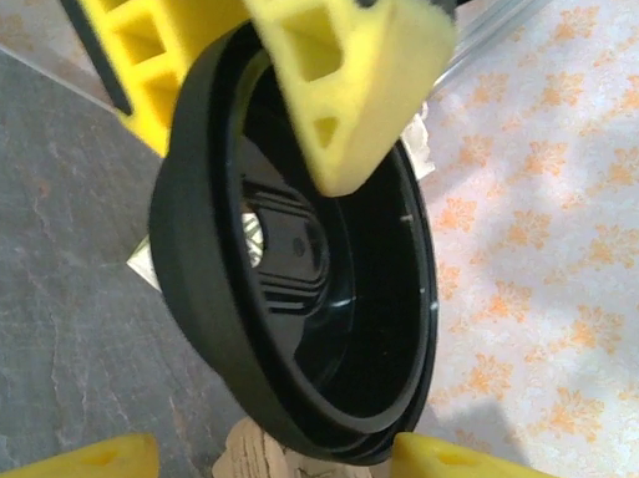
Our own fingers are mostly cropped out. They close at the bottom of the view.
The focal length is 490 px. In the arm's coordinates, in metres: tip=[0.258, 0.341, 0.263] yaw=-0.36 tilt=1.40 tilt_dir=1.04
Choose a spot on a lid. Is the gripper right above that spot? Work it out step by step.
Lid: pixel (295, 315)
Going straight down, the gripper lands at: (277, 456)
Offset right in the image ~ -0.003 m
Offset up in the image ~ 0.031 m
Image right, in the arm's axes = (cos(yaw), sin(yaw)) = (cos(-0.36), sin(-0.36)) = (0.936, -0.352)
Image up, in the arm's axes = (-sin(yaw), cos(yaw)) = (0.352, 0.936)
Move = offset right * image right + offset up * image up = -0.003 * (0.936, -0.352) + 0.031 * (0.352, 0.936) = (0.008, 0.030) m
Target = tip + move = (0.258, 0.341) + (0.008, 0.030) = (0.266, 0.371) m
Distance to move = sqrt(0.008**2 + 0.030**2) = 0.031 m
Lined up (within 0.02 m)? 0.031 >= 0.02, so no
